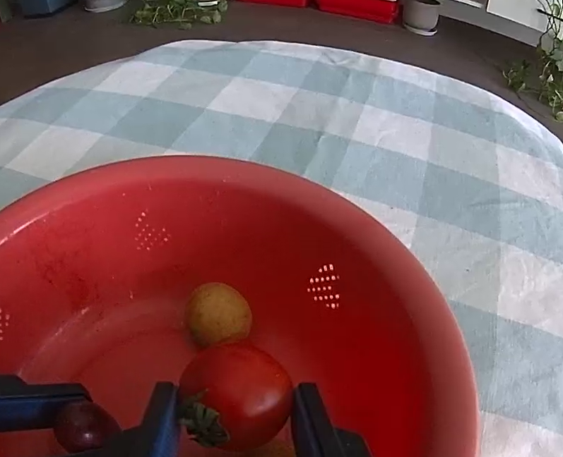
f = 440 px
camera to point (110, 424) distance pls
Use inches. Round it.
5
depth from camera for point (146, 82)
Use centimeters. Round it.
34
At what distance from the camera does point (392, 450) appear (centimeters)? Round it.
12
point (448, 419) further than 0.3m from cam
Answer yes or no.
no
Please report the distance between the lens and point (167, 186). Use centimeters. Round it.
17
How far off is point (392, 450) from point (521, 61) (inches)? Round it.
79
